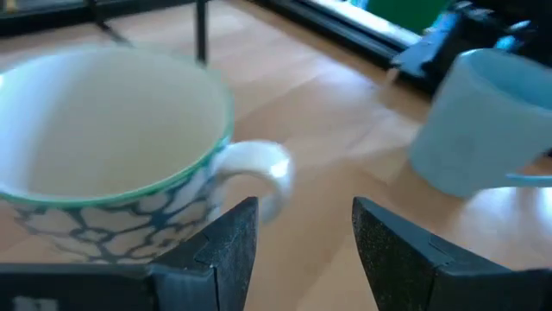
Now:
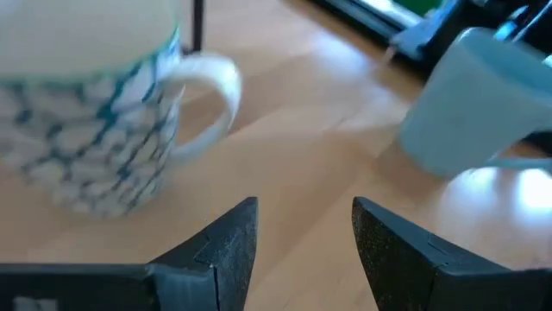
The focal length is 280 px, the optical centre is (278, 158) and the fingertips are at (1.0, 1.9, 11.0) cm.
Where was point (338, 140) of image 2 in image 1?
[348, 166]
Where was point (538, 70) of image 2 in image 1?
[546, 84]
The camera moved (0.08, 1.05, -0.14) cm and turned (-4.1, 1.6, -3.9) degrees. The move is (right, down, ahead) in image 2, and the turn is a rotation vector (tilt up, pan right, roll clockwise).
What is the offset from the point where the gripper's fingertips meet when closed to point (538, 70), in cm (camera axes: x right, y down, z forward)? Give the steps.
Same point in image 1: (546, 84)
Lens distortion: small
Without the rotation = (546, 84) rotated by (4.1, -1.6, 3.9) degrees = (541, 83)
Parallax in y = 83 - 70 = 13 px
Pixels from centre = 83 - 158 = -75 px
Depth = (focal length * move down - pixels from centre * move ahead) / parallax = (280 * 1.05 - (-75) * (-0.14)) / 13 = (294 - 10.5) / 13 = 283.5 / 13 = 21.8 cm
Right of the camera ≈ 20.5 cm
Down from the camera ≈ -6.9 cm
Offset = (right, down, depth) - fingertips = (20.5, -6.9, 21.8) - (1.0, 1.9, 11.0) = (19.5, -8.8, 10.8) cm
If I closed now, would that point be between the fingertips? no
